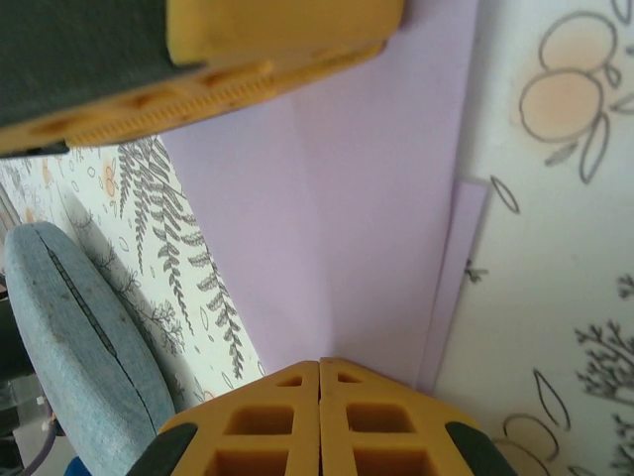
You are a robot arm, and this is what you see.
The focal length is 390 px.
Q1. Which has the larger depth value, the point at (320, 17) or the point at (79, 430)?
A1. The point at (79, 430) is further.

Q2. The point at (530, 276) and the point at (115, 352): which one is nearer to the camera?
A2. Should be the point at (530, 276).

Q3. What's the 3D distance the point at (523, 420) to the point at (79, 430)? A rough figure will do.
A3. Close to 16 centimetres.

Q4. Judging from the image, how far is the point at (530, 276) from the point at (115, 352)? A rough figure will do.
A4. I'd say 16 centimetres.

Q5. Say the depth of the point at (523, 420). A rough figure will do.
A5. Its depth is about 6 centimetres.

Q6. Could you estimate how far the point at (460, 154) is from the camera? A rough figure will do.
A6. The depth is 6 centimetres.

Q7. Judge whether the point at (389, 227) lies more than 3 centimetres away from the camera.
A7. yes

